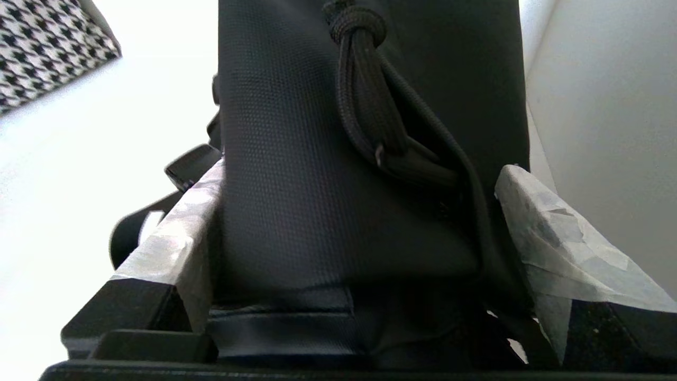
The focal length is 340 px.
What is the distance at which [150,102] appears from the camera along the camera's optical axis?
0.43 m

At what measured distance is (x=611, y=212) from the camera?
253 mm

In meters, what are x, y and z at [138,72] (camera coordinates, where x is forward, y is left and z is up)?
(0.485, 0.291, 0.173)

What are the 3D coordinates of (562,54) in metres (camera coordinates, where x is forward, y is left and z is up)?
(0.357, -0.235, 0.147)

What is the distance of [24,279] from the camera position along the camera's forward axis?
26.5cm

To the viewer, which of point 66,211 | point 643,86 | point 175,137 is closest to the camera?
point 643,86

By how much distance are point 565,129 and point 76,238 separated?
1.523ft

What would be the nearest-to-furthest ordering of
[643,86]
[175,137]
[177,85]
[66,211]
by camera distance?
1. [643,86]
2. [66,211]
3. [175,137]
4. [177,85]

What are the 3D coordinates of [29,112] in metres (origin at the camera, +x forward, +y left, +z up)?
(0.416, 0.386, 0.099)

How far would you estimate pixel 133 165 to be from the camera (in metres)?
0.35

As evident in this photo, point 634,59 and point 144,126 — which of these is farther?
point 144,126

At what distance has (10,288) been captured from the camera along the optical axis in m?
0.26

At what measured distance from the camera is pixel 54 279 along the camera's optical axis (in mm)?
265

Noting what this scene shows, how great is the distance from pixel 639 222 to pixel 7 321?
0.44 meters

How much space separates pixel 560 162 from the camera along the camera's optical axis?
33.6 cm

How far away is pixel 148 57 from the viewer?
1.703 feet

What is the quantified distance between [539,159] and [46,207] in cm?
50.3

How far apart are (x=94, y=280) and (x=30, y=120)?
0.28m

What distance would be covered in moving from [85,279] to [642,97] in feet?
1.42

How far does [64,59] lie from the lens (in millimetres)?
460

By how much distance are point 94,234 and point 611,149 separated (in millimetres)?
430

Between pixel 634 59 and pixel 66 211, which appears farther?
pixel 66 211

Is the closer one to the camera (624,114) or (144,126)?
(624,114)
